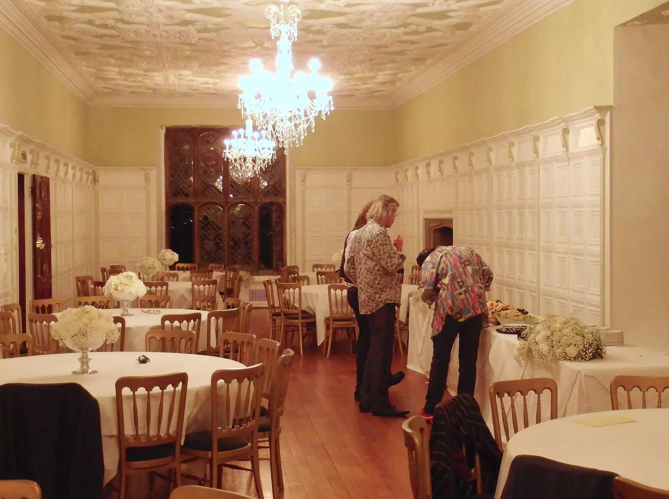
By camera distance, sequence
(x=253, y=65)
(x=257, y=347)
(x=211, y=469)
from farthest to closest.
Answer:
(x=253, y=65) > (x=257, y=347) > (x=211, y=469)

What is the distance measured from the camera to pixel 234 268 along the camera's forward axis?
1488 centimetres

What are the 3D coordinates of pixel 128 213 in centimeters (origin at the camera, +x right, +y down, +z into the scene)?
(-418, -73, 1488)

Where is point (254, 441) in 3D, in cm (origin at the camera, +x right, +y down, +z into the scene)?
(-49, 117, 446)

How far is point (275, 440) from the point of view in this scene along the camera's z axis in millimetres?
4707

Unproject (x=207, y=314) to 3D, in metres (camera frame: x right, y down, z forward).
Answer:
(-1.26, 0.64, 7.24)

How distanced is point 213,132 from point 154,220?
2205 millimetres

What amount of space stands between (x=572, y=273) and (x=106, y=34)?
6754mm

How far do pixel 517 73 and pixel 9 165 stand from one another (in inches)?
244

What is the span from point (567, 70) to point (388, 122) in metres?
7.98

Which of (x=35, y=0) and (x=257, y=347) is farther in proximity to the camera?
(x=35, y=0)

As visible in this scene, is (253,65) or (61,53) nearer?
(253,65)

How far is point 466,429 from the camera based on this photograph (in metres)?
3.39

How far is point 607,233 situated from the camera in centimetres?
670

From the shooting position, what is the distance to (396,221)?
14727mm

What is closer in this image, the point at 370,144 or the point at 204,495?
the point at 204,495

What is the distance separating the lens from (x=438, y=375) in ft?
21.0

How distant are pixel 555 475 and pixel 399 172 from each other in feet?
40.6

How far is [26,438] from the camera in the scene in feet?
12.4

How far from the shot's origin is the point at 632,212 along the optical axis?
22.0ft

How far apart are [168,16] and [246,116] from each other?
6.07 m

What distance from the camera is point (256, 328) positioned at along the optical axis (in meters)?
12.3

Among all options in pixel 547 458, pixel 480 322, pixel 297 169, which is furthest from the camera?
pixel 297 169
